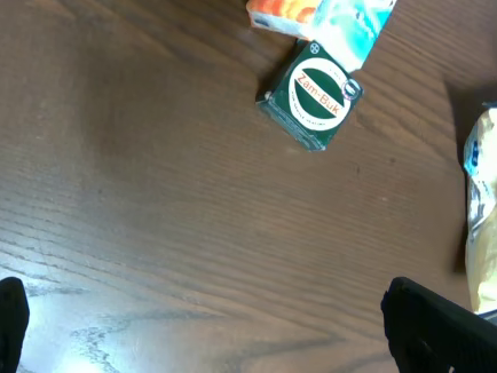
<question>Does the dark green box at pixel [309, 100] fit in 2.8 centimeters of space side to side?
Options: Yes | No</question>
<answer>No</answer>
<question>please estimate depth for the dark green box at pixel [309, 100]
Options: 43.7 centimeters | 28.5 centimeters | 12.1 centimeters | 18.6 centimeters</question>
<answer>28.5 centimeters</answer>
